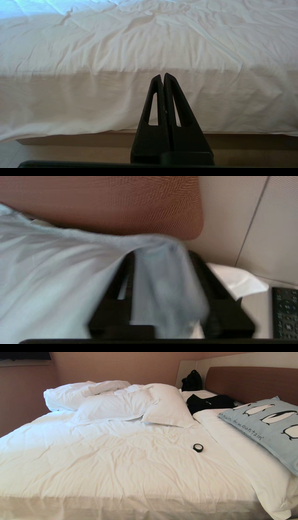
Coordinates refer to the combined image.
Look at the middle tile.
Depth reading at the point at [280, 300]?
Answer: ~0.314 meters
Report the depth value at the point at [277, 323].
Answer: ~0.305 meters
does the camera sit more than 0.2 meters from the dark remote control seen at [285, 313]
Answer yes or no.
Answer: yes
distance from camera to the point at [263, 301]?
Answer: ~0.327 meters
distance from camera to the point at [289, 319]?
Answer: ~0.301 meters
